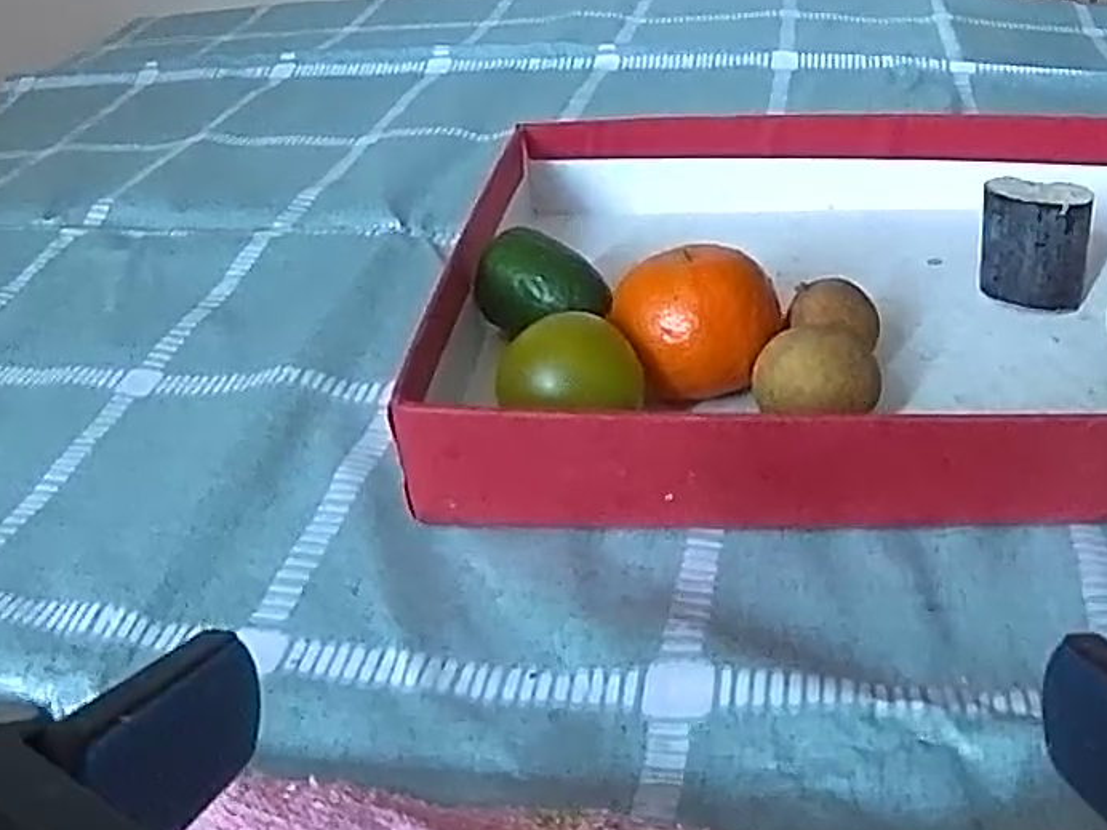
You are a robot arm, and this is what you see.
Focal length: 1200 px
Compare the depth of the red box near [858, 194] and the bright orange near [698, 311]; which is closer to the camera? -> The bright orange.
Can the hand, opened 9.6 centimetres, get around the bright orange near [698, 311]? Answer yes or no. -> Yes.
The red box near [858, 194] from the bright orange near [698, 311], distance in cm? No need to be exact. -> Approx. 14 centimetres.
